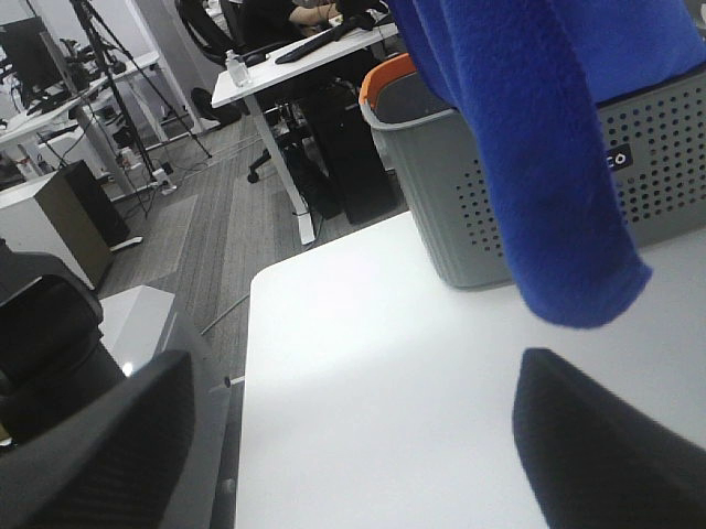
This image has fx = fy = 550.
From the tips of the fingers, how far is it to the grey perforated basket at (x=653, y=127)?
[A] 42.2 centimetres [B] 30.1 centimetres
A
